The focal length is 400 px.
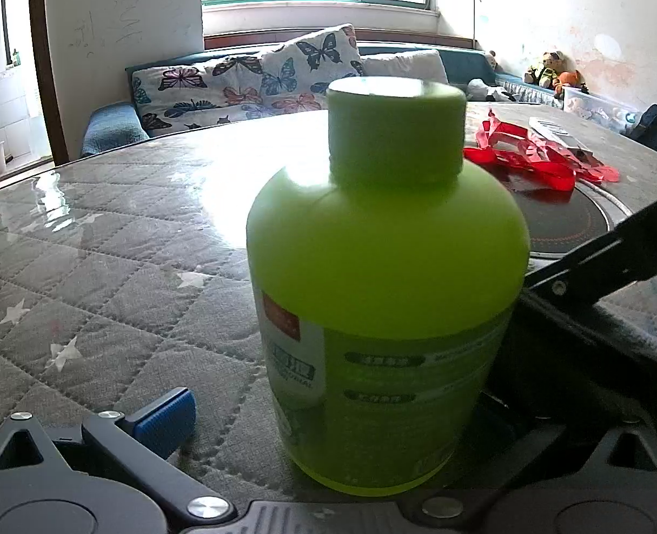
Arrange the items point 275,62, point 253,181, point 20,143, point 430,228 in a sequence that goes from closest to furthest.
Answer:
point 430,228 → point 253,181 → point 275,62 → point 20,143

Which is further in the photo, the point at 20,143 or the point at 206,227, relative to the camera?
the point at 20,143

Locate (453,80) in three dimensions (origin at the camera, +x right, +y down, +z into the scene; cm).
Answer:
(78.1, -118.4, 226.8)

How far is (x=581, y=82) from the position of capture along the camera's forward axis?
6.305ft

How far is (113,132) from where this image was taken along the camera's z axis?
3.480 feet

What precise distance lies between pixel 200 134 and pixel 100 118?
105.5cm

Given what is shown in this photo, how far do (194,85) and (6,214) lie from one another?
4.661 feet

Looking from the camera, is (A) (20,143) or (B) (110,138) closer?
(B) (110,138)

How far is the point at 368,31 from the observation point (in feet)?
7.748

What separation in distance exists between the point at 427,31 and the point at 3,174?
12.204ft

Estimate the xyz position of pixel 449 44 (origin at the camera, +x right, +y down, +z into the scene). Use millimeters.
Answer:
(885, -1662, 2571)

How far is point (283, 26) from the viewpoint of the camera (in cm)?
230.1

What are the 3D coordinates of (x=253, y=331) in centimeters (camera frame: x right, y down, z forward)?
(-3.6, 3.0, 18.7)

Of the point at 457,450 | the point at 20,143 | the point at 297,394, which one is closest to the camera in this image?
the point at 297,394

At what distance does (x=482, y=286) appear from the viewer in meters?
0.078

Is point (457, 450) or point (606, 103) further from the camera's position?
point (606, 103)

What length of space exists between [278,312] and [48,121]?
2025 millimetres

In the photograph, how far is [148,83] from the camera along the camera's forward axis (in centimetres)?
145.9

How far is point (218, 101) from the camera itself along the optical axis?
1585mm

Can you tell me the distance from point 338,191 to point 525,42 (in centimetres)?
290.1

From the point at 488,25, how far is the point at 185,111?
2235 millimetres

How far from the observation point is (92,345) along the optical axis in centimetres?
17.5

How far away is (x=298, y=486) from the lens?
122 millimetres
